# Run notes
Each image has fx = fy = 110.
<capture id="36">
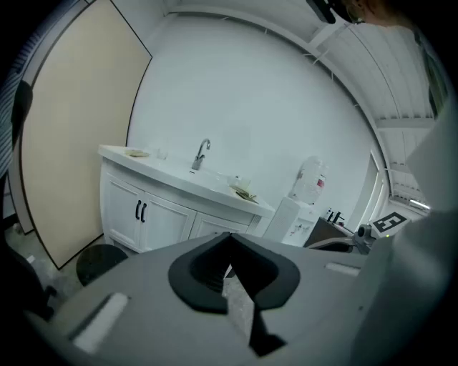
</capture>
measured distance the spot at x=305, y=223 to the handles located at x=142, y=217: 1237 mm.
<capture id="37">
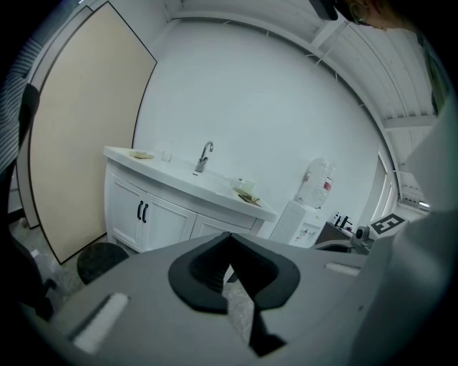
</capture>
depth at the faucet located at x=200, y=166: 823 mm.
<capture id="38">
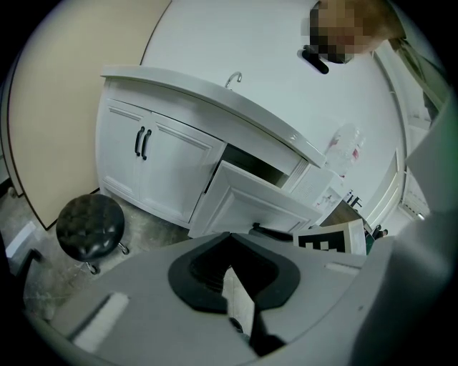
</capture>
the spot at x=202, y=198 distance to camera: 453 mm.
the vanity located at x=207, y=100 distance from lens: 271 mm.
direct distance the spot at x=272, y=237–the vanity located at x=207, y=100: 395 mm.
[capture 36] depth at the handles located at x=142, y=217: 479 mm.
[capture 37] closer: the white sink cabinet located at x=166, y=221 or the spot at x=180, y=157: The white sink cabinet located at x=166, y=221.
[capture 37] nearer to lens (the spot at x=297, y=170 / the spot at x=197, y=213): The spot at x=197, y=213.
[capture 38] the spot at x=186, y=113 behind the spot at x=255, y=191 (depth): 120 mm.
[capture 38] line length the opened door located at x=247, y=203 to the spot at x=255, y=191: 32 mm.
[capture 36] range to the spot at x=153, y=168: 405 mm.
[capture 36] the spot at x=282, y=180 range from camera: 1023 mm.
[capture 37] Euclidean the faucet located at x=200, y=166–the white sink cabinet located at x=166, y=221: 471 mm.
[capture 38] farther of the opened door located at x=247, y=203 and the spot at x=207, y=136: The spot at x=207, y=136.
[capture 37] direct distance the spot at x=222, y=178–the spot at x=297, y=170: 729 mm.
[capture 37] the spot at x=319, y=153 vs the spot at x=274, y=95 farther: The spot at x=319, y=153.
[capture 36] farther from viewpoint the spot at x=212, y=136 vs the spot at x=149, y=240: The spot at x=212, y=136.
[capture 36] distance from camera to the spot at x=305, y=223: 841 mm.
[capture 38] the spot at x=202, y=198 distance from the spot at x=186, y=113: 329 mm.
